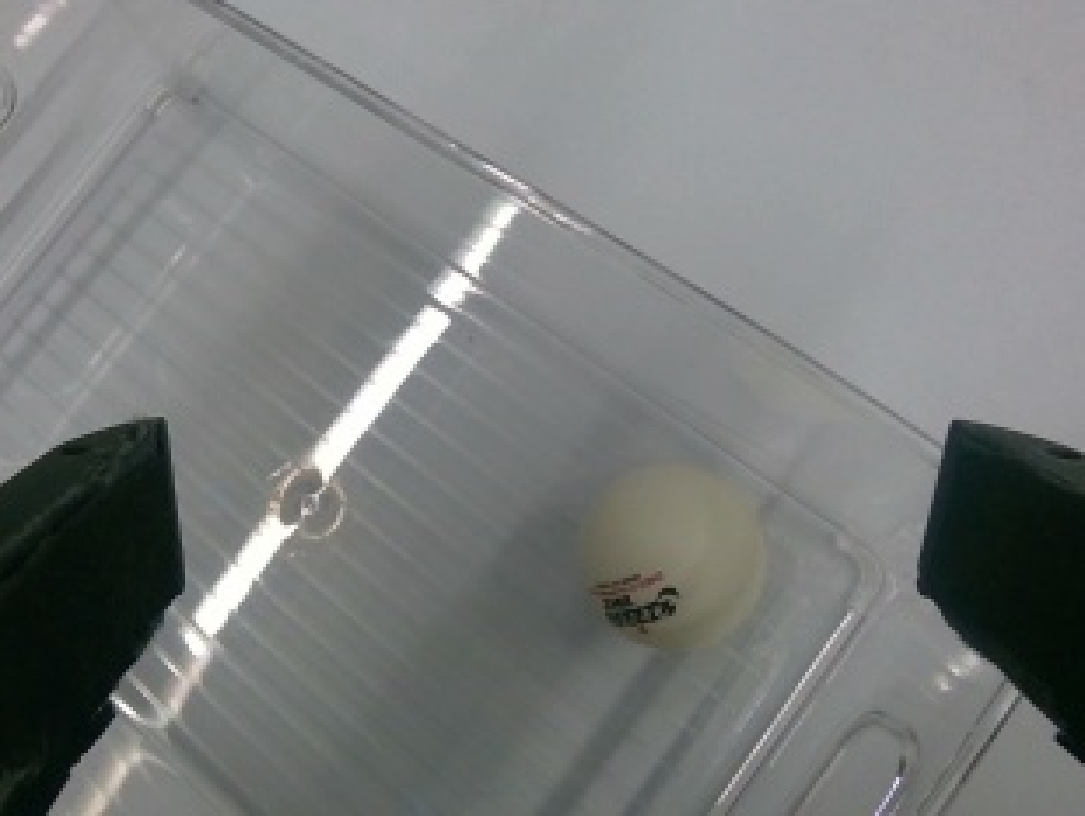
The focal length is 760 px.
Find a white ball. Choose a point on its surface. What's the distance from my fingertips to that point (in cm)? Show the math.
Where the fingertips would meet: pixel (548, 446), depth ≈ 11.4 cm
White ball: pixel (670, 534), depth ≈ 15.1 cm
Ahead = object depth - fingertip depth = 15.1 - 11.4 = 3.7 cm
Right of the fingertips ≈ 2.8 cm
Down from the fingertips ≈ 2.0 cm
Straight-line distance = sqrt(ahead^2 + right^2 + down^2) = sqrt(3.7^2 + 2.8^2 + 2.0^2) = 5.1 cm
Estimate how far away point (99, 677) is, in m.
0.071
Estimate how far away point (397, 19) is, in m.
0.239
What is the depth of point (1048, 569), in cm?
7.4
